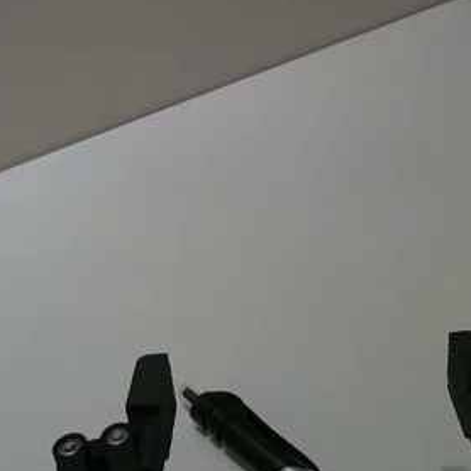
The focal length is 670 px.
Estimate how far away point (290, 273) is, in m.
0.323
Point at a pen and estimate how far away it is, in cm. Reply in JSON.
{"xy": [226, 421], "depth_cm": 24.6}
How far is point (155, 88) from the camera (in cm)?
44.7
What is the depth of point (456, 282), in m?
0.306
